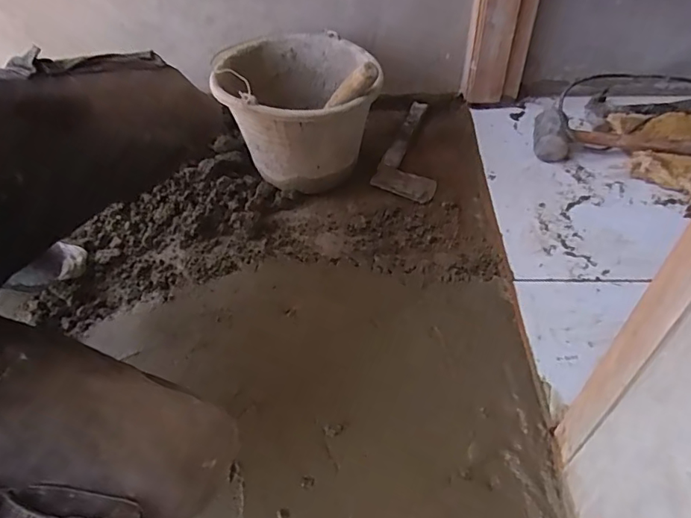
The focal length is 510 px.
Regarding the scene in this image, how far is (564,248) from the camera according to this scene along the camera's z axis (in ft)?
2.57

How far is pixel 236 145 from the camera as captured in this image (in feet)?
3.28

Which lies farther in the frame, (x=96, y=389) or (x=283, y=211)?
(x=283, y=211)

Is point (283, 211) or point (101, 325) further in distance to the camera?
point (283, 211)

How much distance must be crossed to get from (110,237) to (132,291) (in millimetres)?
130

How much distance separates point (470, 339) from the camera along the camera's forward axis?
70.4cm

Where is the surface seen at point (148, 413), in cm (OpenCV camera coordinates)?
(-17.4, 13.6, 44.6)

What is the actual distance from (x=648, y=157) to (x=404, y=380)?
598 mm

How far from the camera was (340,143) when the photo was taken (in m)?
0.84

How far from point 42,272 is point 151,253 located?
0.543 ft

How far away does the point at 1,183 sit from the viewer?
0.51 m

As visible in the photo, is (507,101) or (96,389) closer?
(96,389)

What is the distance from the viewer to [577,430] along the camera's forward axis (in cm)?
49.9

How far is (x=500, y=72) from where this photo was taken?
1.00 m

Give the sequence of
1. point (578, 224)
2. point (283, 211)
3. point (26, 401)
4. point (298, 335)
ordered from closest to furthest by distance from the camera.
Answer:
point (26, 401), point (298, 335), point (578, 224), point (283, 211)

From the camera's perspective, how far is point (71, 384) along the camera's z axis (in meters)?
0.44

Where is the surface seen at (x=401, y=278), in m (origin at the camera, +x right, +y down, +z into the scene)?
(0.088, 0.031, 0.794)

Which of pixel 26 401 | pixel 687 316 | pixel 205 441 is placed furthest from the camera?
pixel 205 441

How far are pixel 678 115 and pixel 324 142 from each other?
69.7 centimetres

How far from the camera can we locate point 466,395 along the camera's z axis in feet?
2.12

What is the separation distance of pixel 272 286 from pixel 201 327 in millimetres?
122

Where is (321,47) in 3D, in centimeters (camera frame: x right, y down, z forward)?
(-4.4, -39.7, 95.0)

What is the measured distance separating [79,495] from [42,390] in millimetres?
91
